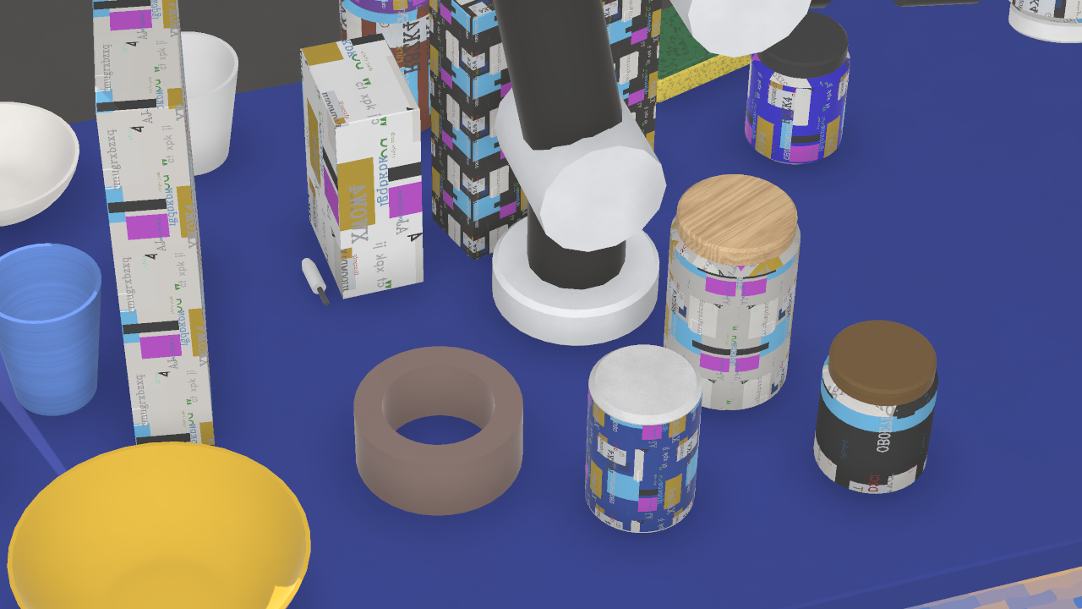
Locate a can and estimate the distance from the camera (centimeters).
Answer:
(642, 438), 176.9 centimeters

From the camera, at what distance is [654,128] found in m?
2.064

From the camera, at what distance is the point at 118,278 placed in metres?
1.776

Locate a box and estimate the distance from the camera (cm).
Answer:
(153, 216), 174.5 cm

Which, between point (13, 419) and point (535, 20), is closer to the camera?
point (535, 20)

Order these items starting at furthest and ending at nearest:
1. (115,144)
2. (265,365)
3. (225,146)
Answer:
(225,146), (265,365), (115,144)

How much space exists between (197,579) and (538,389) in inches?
11.35

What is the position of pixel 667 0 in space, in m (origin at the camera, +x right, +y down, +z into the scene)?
(0.124, -0.297, 2.696)

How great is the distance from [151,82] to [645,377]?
369mm

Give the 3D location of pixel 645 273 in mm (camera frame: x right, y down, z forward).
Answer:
(75, -22, 1973)

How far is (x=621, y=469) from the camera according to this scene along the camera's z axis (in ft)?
5.882

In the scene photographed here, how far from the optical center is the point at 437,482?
1.823 m

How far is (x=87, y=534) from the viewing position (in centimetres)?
179.8

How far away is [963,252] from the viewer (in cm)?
204.8

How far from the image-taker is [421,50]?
208.2cm

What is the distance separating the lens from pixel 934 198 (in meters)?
2.093

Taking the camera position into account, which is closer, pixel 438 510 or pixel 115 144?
pixel 115 144

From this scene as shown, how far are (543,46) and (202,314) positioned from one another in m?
0.284

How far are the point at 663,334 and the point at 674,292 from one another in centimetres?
10.8
